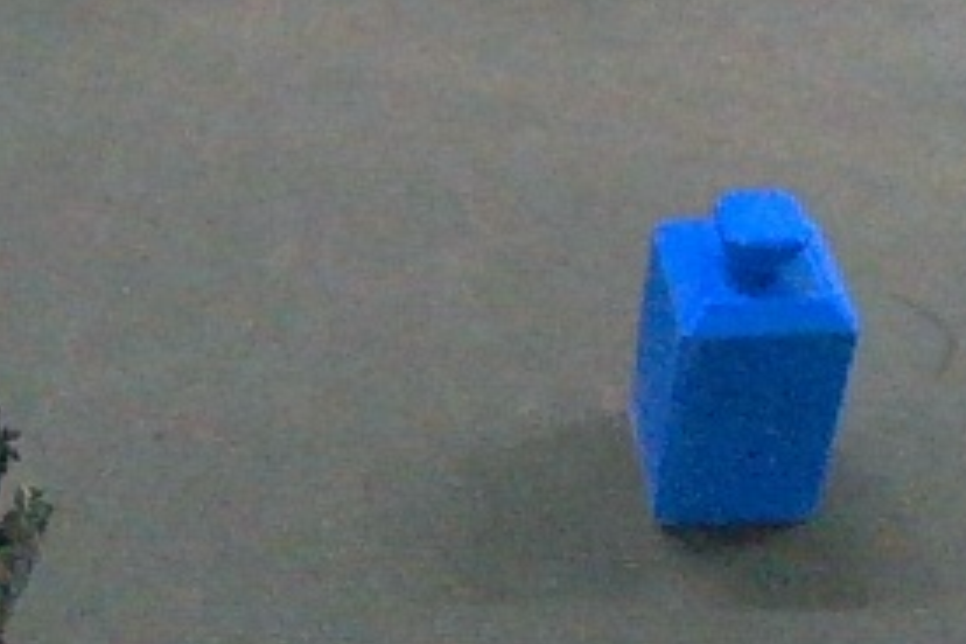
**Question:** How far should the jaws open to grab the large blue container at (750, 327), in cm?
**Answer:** approximately 5.8 cm

